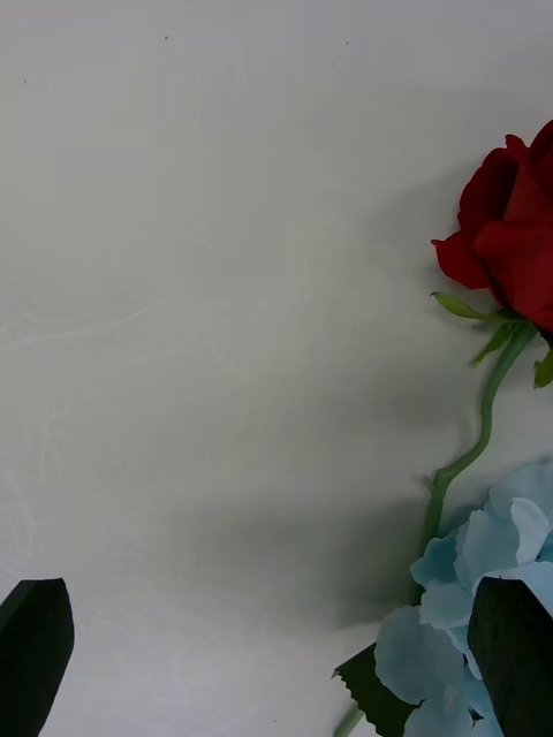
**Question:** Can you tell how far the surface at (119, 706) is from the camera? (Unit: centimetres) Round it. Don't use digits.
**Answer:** Twenty-three centimetres.

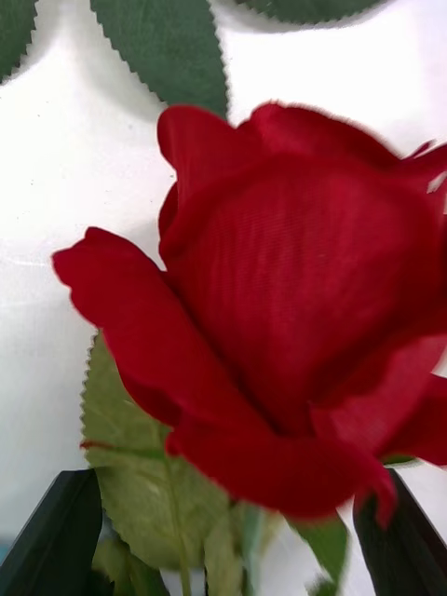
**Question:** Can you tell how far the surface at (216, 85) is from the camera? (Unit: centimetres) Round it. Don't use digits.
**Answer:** Ten centimetres.

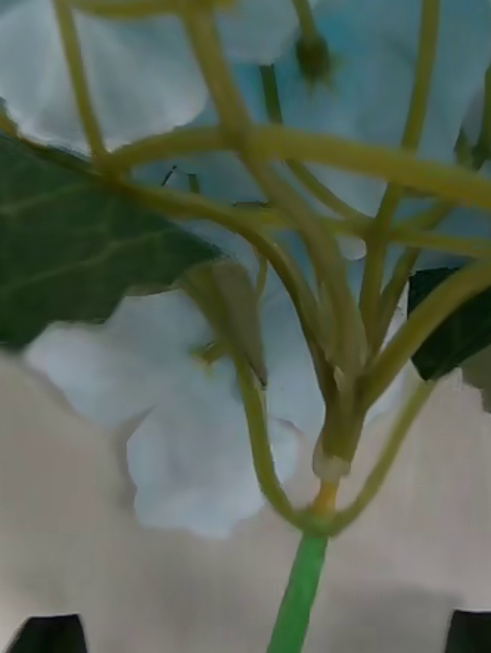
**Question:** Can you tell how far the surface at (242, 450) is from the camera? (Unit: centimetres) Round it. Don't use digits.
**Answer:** Eleven centimetres.

